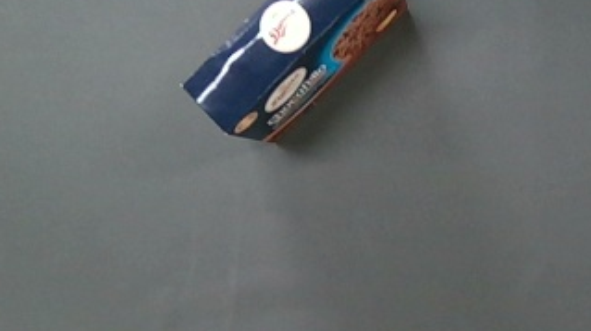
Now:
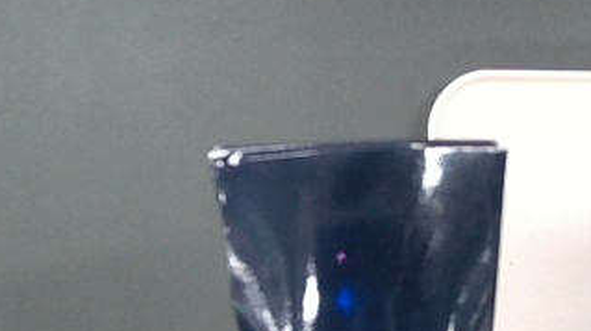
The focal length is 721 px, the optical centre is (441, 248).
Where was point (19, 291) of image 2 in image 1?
[477, 189]
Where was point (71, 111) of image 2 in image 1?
[531, 63]
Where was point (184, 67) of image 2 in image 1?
out of view
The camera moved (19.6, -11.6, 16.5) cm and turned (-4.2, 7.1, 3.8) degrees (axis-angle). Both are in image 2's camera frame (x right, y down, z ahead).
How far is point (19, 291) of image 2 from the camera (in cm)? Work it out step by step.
Same point in image 1: (477, 189)
Lens distortion: small
Corrected for the turn = (477, 189) rotated by (4.2, -7.1, -3.8) degrees = (382, 136)
Disparity in x = 382 - 19 = 363 px
Pixels from centre = 382 - 441 = -59 px
Depth = (focal length * move right - pixels from centre * move ahead) / disparity = (721 * 19.6 - (-59) * 16.5) / 363 = (14131.6 - (-973.5)) / 363 = 15105.1 / 363 = 41.6 cm
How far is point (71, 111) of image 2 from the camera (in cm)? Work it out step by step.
Same point in image 1: (531, 63)
Lens distortion: small
Corrected for the turn = (531, 63) rotated by (4.2, -7.1, -3.8) degrees = (428, 4)
Disparity in x = 428 - 71 = 357 px
Pixels from centre = 428 - 441 = -13 px
Depth = (focal length * move right - pixels from centre * move ahead) / disparity = (721 * 19.6 - (-13) * 16.5) / 357 = (14131.6 - (-214.5)) / 357 = 14346.1 / 357 = 40.2 cm
